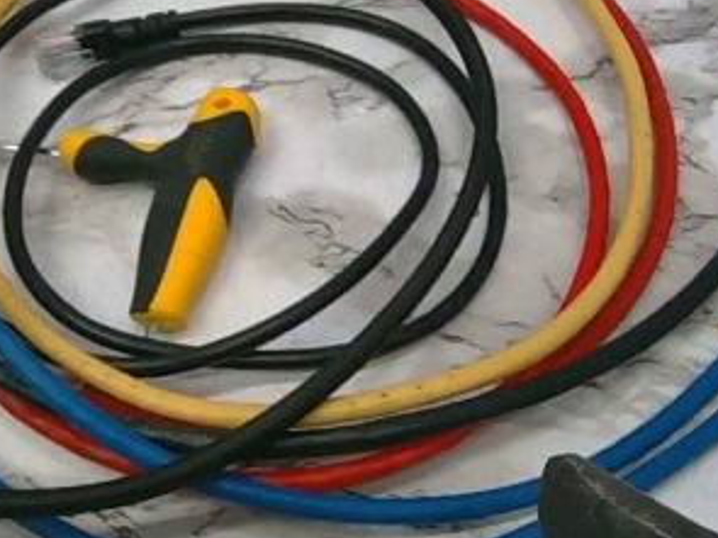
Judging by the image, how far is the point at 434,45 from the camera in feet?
0.995

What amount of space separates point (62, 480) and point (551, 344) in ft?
0.395

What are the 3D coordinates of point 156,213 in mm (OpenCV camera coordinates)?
(-54, -15, 256)

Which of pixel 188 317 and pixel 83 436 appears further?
pixel 188 317

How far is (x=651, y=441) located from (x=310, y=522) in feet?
0.267

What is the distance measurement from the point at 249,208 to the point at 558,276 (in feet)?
0.286

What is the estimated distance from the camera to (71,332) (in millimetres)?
242

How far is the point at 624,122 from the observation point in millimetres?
291

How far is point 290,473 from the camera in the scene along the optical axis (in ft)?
0.696

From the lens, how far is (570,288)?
0.802 feet

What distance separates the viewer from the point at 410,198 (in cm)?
26.0

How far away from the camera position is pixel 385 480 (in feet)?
0.726

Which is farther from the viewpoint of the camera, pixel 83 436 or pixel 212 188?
pixel 212 188

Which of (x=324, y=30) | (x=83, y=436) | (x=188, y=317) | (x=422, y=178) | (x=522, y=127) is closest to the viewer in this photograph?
(x=83, y=436)

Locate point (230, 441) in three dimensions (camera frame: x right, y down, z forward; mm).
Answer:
(-28, 37, 200)

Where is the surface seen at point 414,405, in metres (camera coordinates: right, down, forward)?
(0.012, 0.031, 0.215)

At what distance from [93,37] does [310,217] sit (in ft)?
0.311

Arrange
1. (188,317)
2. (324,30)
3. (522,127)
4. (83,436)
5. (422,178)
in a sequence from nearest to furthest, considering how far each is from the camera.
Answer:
(83,436) → (188,317) → (422,178) → (522,127) → (324,30)

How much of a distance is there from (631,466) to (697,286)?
5.2cm

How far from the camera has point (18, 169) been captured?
0.863ft

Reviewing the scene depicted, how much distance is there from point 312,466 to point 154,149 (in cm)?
10.6

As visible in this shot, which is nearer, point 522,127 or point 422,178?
point 422,178

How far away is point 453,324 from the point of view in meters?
0.249
